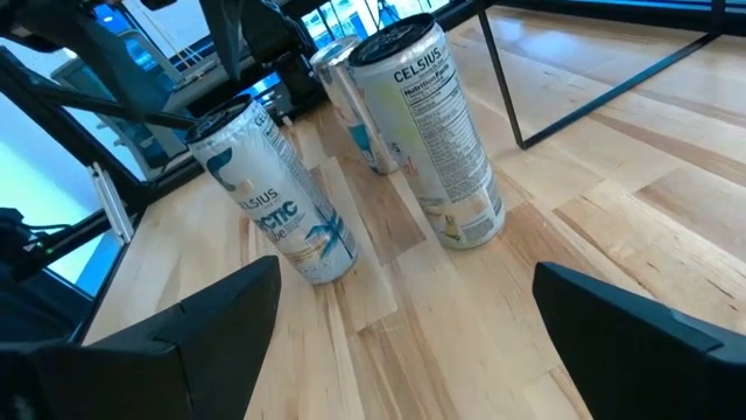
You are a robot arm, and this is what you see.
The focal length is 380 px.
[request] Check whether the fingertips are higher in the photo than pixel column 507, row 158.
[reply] No.
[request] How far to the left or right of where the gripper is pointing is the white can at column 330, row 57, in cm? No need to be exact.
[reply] About 5 centimetres to the left.
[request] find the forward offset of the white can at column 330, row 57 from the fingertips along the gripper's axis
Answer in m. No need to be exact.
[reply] 0.26 metres ahead.
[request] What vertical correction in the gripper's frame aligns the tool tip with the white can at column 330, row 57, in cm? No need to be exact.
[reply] Move the gripper 6 centimetres up.
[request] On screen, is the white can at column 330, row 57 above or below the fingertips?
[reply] In the image, the white can at column 330, row 57 is above the fingertips.
